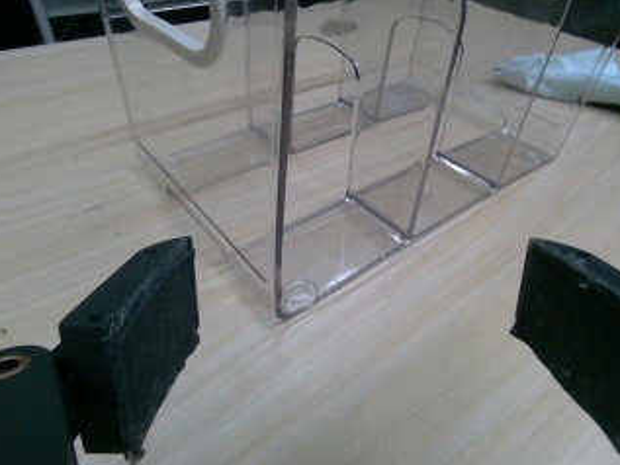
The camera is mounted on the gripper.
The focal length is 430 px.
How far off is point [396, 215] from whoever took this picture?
~23.7 cm.
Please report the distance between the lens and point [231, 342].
~17.3 cm.
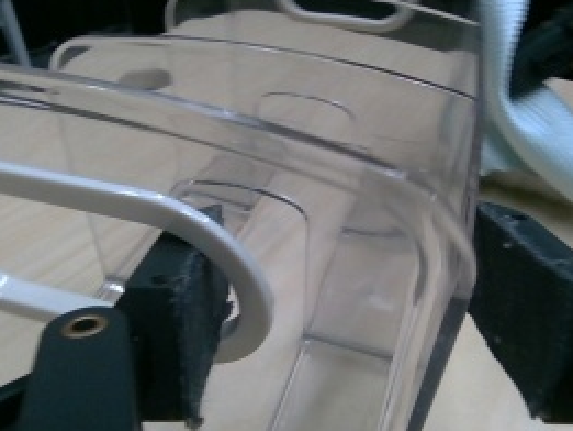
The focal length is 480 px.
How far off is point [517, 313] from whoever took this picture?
~8.3 cm.
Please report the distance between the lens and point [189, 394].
~7.7 cm.
